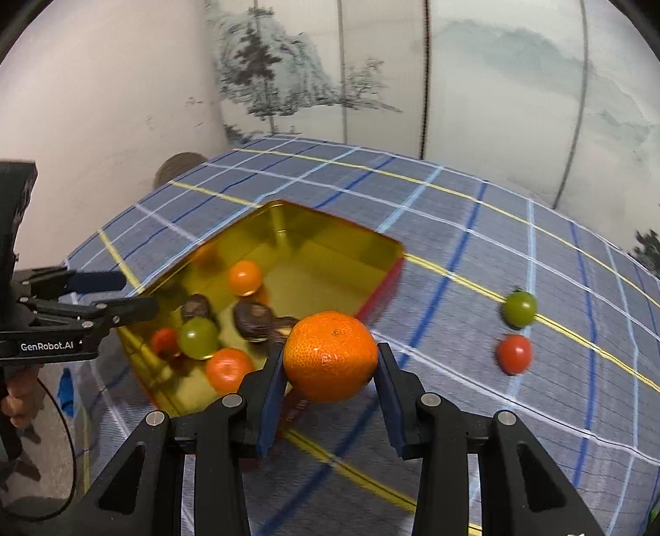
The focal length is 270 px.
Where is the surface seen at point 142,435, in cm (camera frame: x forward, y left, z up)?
(4.9, 5.4, -4.7)

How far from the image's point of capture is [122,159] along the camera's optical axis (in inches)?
45.36

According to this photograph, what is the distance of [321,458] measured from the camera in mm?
147

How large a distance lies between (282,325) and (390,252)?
0.126 meters

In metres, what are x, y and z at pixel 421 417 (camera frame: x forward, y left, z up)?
(0.067, -0.028, -0.045)

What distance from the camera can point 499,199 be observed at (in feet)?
1.326

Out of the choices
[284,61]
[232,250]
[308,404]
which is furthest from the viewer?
[284,61]

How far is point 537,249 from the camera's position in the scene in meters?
0.301

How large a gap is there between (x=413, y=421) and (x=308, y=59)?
140.4 cm

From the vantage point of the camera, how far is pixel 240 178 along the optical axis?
500 millimetres

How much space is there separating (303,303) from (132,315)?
0.156 m

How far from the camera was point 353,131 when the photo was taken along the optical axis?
1.091m

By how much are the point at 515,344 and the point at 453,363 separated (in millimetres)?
57

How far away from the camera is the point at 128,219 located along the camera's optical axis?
43.7cm

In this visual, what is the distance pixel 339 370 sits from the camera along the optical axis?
0.312 ft

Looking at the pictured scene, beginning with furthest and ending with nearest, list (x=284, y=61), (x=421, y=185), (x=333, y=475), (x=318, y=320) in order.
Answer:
(x=284, y=61) → (x=421, y=185) → (x=333, y=475) → (x=318, y=320)

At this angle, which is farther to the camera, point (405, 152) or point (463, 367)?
point (405, 152)

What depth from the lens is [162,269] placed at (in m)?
0.306

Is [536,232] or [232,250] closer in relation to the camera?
[232,250]

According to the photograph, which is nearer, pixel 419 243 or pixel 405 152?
pixel 419 243

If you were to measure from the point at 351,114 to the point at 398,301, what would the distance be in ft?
3.554

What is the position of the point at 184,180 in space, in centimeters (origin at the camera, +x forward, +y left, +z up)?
(54.3, 34.7, 21.4)

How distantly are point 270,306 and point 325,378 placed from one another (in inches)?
6.51
